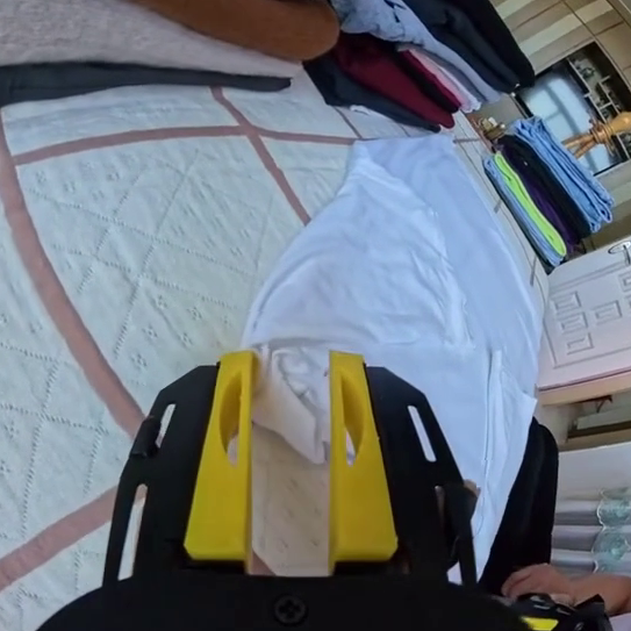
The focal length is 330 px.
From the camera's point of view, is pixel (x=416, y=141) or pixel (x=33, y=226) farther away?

Pixel (x=416, y=141).

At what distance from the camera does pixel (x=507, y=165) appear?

Maybe 101.9 centimeters.

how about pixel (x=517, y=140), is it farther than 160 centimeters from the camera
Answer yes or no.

No

